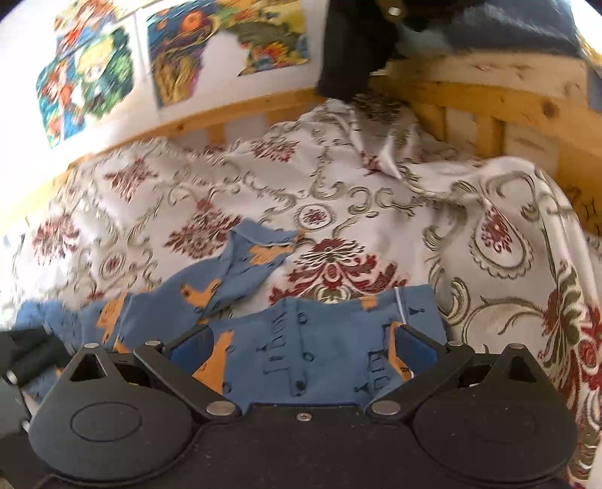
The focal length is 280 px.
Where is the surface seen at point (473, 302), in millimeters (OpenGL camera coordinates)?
(138, -36, -201)

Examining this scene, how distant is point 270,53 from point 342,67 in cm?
38.4

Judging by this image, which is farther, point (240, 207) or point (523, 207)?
point (240, 207)

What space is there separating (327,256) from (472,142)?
391 mm

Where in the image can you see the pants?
(301, 338)

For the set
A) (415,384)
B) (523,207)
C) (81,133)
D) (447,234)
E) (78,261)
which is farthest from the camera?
(81,133)

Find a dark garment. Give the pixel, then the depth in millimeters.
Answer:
(353, 45), 467 millimeters

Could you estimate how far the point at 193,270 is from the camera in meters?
0.337

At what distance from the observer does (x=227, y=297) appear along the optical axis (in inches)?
12.06

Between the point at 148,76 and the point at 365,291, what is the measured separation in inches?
38.29

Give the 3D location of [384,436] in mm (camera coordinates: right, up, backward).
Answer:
(16, -36, -48)

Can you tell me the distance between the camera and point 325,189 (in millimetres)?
503

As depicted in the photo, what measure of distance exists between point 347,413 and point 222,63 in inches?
38.78

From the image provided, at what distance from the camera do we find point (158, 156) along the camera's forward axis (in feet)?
2.152

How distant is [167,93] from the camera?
744 mm

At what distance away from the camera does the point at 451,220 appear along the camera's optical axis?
0.882ft

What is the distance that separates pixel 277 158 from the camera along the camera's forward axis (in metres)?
0.550

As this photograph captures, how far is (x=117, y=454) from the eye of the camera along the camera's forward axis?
0.035m

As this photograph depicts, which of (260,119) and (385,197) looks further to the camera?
(260,119)

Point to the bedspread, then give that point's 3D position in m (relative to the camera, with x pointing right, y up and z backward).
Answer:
[338, 195], at (0.056, 0.107, -0.466)
